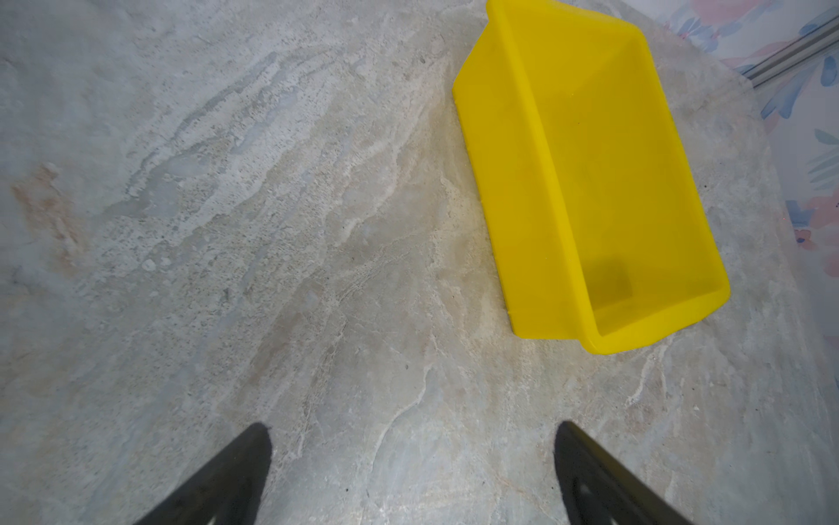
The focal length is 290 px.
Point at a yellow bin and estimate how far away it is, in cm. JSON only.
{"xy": [613, 272], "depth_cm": 29.0}
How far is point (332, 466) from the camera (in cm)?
17.2
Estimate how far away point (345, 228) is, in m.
0.20
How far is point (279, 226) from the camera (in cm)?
18.7
